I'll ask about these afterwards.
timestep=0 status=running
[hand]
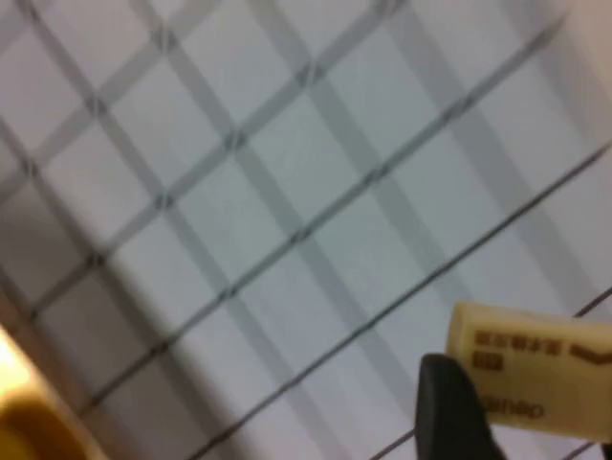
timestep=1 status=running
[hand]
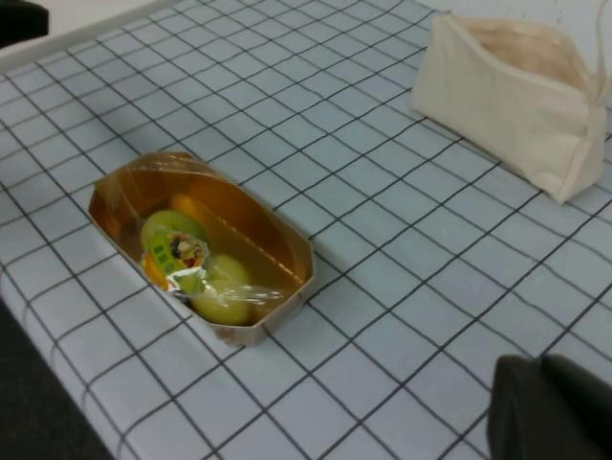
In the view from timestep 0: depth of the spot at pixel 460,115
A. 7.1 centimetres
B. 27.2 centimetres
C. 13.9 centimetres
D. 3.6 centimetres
B

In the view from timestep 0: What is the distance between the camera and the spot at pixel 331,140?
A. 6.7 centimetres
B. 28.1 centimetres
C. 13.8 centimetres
B

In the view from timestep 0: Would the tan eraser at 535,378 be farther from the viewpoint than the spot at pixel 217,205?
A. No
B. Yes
A

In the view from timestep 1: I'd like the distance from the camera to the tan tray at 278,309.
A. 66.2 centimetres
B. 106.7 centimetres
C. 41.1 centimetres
C

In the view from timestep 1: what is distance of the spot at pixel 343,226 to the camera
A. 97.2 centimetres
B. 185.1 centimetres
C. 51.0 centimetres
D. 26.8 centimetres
C

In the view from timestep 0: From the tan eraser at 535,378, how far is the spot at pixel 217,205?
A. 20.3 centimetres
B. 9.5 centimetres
A

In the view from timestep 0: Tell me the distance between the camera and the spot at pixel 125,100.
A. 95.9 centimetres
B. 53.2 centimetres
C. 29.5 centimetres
C

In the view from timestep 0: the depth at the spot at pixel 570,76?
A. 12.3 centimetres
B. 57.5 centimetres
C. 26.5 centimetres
C

